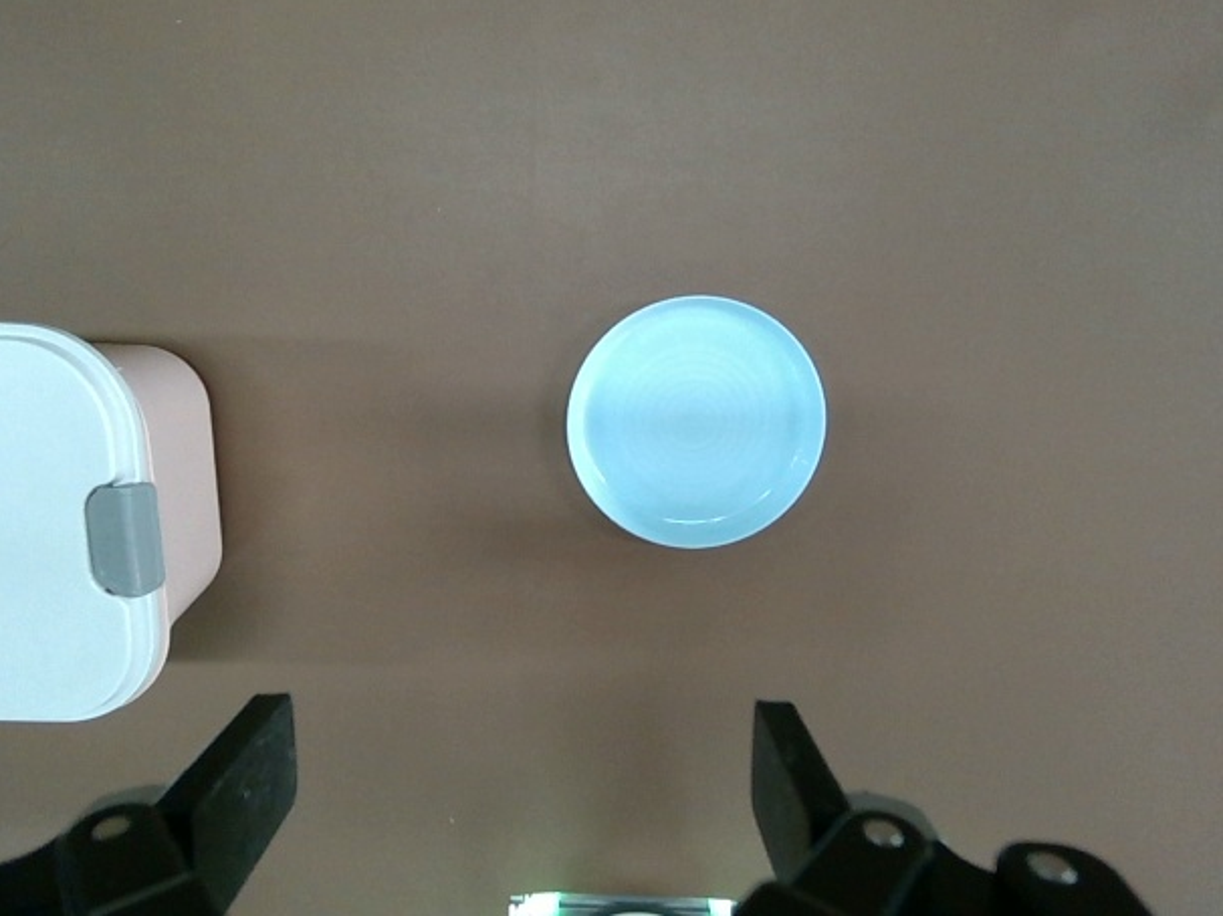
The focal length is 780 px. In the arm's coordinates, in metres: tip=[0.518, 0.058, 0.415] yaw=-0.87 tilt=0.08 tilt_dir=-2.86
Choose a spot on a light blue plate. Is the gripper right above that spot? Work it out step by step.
Light blue plate: pixel (695, 402)
Spot straight below the gripper: (580, 409)
Gap right in the picture ≈ 0.083 m
Gap up in the picture ≈ 0.003 m
Picture right, in the arm's axes = (cos(yaw), sin(yaw)) = (cos(-0.87), sin(-0.87)) = (0.645, -0.764)
Picture up, in the arm's axes = (-sin(yaw), cos(yaw)) = (0.764, 0.645)
Move = gap right × picture right + gap up × picture up = 0.083 × (0.645, -0.764) + 0.003 × (0.764, 0.645) = (0.056, -0.061) m
Target = tip + move = (0.518, 0.058) + (0.056, -0.061) = (0.574, -0.003) m
Length of the move = √(0.056² + (-0.061)²) = 0.083 m
Lined up (within 0.02 m)? 0.083 ≥ 0.02, so no
